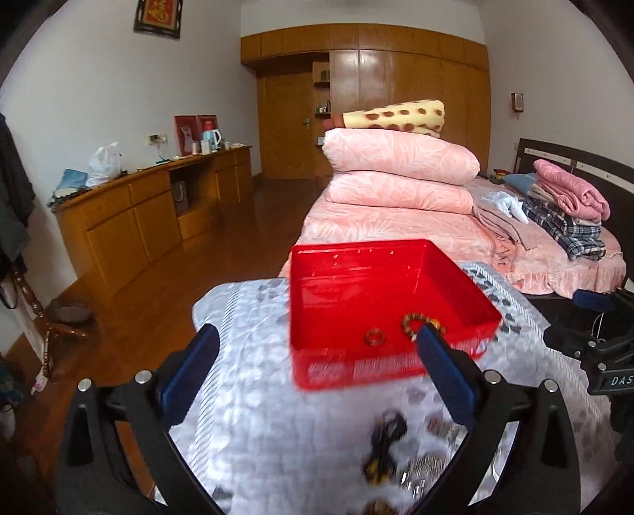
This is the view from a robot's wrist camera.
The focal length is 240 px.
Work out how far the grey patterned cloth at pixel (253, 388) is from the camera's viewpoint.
238 millimetres

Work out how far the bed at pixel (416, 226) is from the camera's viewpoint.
817 millimetres

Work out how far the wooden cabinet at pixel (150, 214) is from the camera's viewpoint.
1307 millimetres

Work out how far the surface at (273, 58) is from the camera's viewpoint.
2664 millimetres

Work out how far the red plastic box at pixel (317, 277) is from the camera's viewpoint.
428 millimetres

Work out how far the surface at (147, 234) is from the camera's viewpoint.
1294 millimetres

